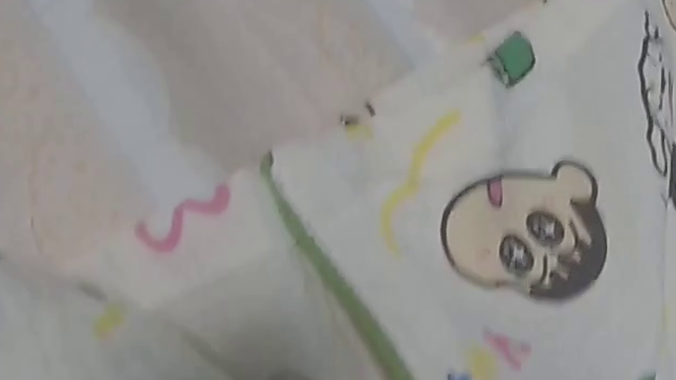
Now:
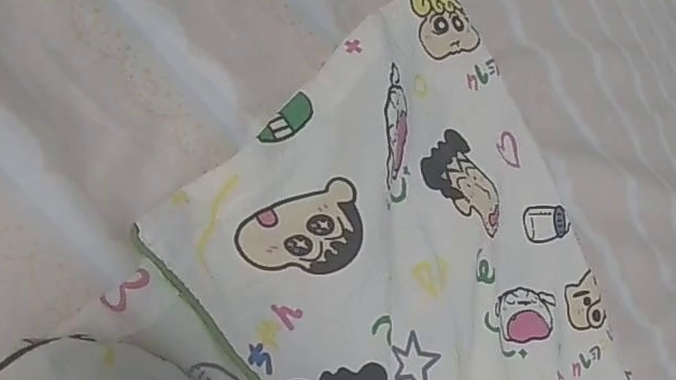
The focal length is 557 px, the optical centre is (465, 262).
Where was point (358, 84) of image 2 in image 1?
[599, 32]
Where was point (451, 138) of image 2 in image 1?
out of view
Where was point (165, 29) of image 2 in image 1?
out of view
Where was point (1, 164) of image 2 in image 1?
out of view
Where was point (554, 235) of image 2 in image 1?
out of view
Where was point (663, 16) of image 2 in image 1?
out of view
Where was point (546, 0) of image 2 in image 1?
out of view
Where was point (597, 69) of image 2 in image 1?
out of view
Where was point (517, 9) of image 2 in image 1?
out of view
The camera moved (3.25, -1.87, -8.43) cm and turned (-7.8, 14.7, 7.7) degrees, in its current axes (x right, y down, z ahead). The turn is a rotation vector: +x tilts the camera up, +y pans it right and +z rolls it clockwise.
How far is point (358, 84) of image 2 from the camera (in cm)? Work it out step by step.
Same point in image 1: (599, 32)
Lens distortion: too large to triangulate
Depth ≈ 24.2 cm
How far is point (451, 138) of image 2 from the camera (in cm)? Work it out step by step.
Same point in image 1: out of view, so can't triangulate
Depth ≈ 29.1 cm
